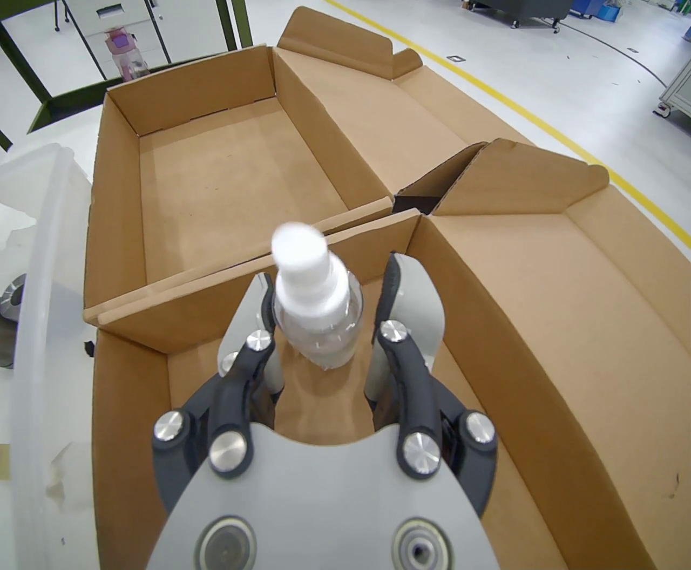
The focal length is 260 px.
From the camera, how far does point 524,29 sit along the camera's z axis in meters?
2.334

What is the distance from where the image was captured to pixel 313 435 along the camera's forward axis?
171 millimetres

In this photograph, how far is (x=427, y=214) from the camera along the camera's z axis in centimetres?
17.7

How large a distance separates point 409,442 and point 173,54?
6.704 ft

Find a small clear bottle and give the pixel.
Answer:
(318, 330)

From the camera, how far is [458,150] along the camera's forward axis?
0.302m

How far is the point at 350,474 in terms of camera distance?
0.177 feet

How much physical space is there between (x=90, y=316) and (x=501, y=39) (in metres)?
3.352

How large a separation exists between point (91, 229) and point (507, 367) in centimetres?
29.6

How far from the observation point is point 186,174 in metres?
0.302

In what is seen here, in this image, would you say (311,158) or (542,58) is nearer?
(311,158)

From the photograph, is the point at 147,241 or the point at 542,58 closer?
the point at 147,241

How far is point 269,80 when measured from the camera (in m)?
0.357

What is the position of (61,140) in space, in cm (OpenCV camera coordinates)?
(-43.1, -20.8, 36.6)

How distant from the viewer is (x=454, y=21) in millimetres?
2341

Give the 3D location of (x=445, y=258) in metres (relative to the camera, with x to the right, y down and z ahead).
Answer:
(0.070, -0.010, 0.169)

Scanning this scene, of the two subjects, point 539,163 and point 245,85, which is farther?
point 245,85
